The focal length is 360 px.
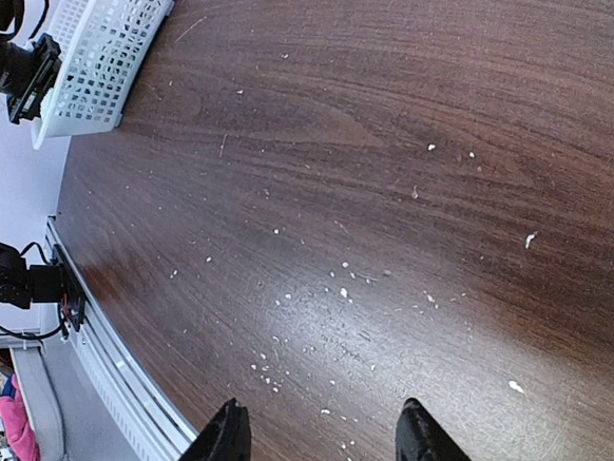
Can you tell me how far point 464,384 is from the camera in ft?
0.50

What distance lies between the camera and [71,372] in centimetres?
50.4

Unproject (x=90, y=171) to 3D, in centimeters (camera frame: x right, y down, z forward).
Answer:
(-32.6, -8.7, 46.6)

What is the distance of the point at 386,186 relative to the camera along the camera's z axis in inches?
7.25

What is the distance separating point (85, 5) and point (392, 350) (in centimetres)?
71.2

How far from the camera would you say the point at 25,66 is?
0.28 metres

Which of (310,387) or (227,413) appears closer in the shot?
(227,413)

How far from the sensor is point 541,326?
0.434 feet

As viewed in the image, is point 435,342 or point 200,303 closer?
point 435,342

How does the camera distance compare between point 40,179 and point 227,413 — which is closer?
point 227,413

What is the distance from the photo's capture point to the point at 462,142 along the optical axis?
160 millimetres

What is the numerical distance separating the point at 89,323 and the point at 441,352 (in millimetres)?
478

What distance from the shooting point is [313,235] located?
21.1 centimetres

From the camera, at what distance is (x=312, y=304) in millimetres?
208

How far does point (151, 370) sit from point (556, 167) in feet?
1.23

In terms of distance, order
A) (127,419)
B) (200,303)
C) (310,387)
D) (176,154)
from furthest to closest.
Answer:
(127,419)
(176,154)
(200,303)
(310,387)

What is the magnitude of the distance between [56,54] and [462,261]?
1.446 ft

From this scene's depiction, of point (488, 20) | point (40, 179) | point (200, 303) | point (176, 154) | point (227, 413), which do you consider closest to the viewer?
point (227, 413)

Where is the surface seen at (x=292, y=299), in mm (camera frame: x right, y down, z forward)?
(-9, 42, 218)

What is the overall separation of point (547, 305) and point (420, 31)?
6.23 inches

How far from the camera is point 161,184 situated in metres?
0.32

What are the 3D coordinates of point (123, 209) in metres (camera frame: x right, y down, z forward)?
(-0.210, -0.024, 0.374)

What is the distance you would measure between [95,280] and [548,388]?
49.8 centimetres
